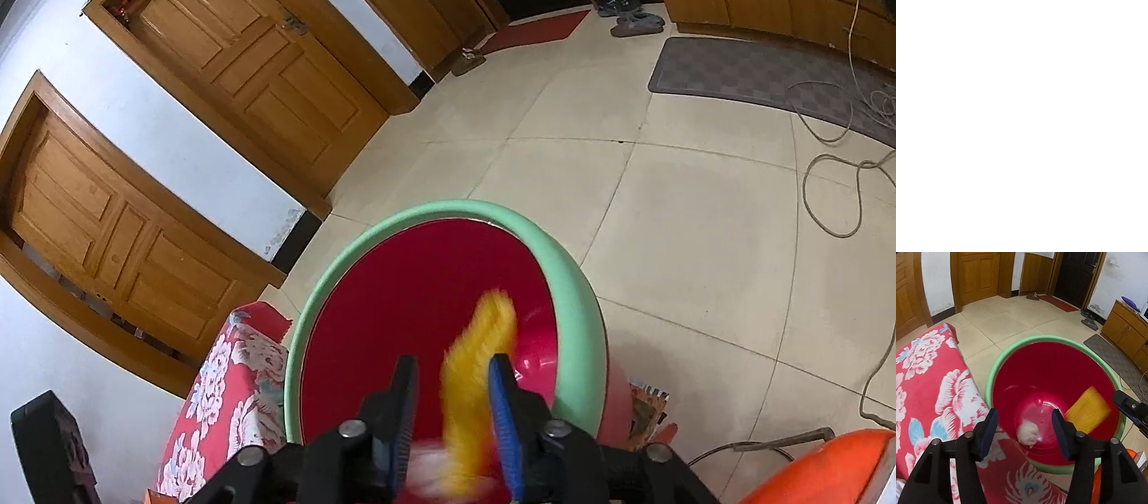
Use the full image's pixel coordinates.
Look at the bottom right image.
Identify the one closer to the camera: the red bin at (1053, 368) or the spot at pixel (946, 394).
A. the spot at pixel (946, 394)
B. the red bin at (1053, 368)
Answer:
A
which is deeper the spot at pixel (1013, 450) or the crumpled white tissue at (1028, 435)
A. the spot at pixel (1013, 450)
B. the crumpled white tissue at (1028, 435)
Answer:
B
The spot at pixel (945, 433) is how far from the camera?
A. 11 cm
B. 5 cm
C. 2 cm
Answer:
A
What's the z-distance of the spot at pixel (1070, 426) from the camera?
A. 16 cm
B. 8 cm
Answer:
B
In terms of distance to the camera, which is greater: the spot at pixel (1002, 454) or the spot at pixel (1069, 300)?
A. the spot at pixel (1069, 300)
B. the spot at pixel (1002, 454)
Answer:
A
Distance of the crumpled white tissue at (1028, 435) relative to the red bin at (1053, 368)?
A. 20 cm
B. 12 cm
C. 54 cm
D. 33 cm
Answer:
A
